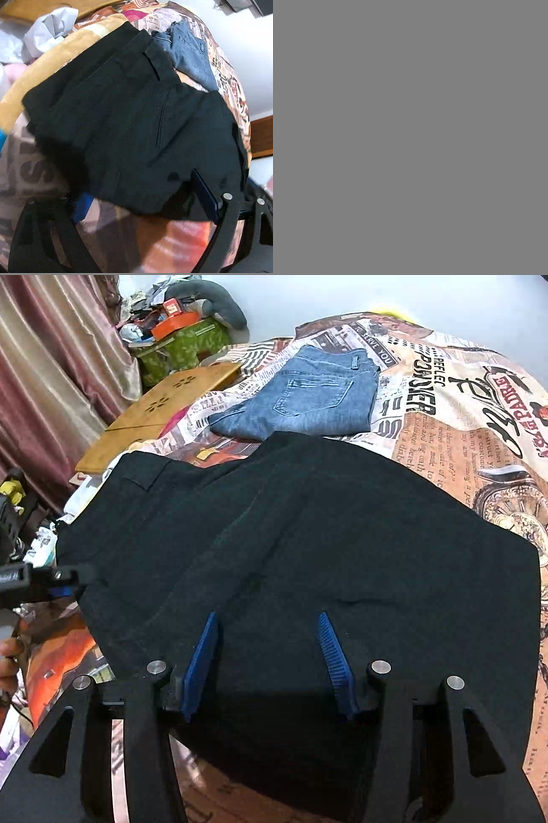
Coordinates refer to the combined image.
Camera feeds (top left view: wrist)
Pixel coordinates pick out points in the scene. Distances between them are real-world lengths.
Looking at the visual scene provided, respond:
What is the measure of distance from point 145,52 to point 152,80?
3.7cm

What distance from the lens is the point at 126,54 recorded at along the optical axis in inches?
4.49

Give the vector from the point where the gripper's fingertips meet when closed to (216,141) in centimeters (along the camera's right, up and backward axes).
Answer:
(10.6, 2.7, -3.1)

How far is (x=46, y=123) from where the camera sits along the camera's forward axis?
0.250ft

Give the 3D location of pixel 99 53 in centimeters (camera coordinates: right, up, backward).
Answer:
(-3.7, 7.8, -10.0)

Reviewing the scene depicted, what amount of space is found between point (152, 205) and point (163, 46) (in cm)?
31.1

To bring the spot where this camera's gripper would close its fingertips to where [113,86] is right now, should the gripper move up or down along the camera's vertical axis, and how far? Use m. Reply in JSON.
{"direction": "up", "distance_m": 0.078}

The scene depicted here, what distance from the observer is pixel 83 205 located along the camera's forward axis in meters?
0.070

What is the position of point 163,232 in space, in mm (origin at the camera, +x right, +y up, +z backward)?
(24, -93, -98)

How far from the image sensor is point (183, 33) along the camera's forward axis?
1.051 feet

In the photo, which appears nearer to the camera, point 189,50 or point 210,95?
point 210,95

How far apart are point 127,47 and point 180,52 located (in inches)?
9.61

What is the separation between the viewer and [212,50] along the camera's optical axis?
457mm

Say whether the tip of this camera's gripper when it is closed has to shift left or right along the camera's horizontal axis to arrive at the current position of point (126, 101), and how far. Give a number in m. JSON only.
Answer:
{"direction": "left", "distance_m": 0.020}

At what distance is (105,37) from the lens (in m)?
0.104

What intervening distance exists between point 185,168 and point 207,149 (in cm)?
4.9

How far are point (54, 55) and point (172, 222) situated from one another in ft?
0.624

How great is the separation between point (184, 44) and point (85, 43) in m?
0.375

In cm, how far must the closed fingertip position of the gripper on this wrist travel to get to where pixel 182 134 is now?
5.8

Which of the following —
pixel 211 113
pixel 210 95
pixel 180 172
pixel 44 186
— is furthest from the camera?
pixel 210 95

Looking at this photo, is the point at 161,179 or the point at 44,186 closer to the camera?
the point at 44,186

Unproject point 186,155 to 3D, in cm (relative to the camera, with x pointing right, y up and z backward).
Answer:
(5.4, -2.1, -13.2)

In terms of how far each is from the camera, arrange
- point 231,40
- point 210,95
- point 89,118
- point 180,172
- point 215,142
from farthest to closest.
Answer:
point 231,40 > point 210,95 > point 215,142 > point 180,172 > point 89,118

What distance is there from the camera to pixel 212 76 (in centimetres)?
33.6

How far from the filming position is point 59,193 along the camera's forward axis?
0.078 m

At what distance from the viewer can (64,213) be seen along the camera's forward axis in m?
0.055

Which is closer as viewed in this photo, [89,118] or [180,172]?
[89,118]
